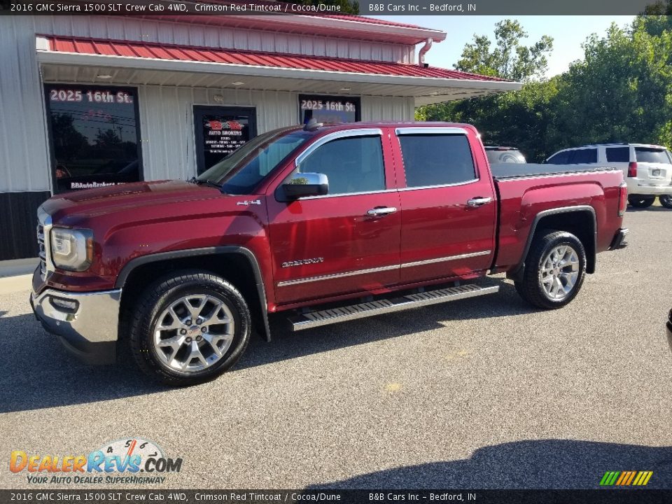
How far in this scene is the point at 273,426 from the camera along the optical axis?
348cm

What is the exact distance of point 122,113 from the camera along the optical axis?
29.6ft

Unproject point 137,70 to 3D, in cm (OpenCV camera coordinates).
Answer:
(-289, -265, 789)

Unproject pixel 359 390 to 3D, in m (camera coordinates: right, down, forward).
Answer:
(0.17, 1.02, 3.98)

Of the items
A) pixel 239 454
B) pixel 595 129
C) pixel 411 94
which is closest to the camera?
pixel 239 454

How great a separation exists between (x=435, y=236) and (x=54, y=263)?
3185 millimetres

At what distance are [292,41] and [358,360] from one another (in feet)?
25.6

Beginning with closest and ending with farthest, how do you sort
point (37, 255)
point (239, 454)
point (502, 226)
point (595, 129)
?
point (239, 454) < point (502, 226) < point (37, 255) < point (595, 129)

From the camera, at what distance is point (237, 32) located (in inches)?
390

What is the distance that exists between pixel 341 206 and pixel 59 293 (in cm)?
225

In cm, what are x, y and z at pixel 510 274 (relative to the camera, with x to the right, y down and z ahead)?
(189, 25, 586)

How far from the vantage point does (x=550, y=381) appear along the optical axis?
4.07 metres

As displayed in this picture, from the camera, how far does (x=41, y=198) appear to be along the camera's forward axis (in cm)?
855

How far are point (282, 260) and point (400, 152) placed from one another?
1.57m

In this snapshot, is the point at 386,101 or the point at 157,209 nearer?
the point at 157,209

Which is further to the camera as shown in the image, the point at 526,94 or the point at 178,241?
the point at 526,94

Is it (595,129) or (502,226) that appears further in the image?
(595,129)

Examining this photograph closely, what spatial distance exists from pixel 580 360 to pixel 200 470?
3145 millimetres

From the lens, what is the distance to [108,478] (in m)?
3.00

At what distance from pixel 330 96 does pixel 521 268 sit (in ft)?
20.5

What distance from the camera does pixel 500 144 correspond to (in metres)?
28.5

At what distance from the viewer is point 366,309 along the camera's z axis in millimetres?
4723

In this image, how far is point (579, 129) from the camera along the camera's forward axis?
2600 centimetres
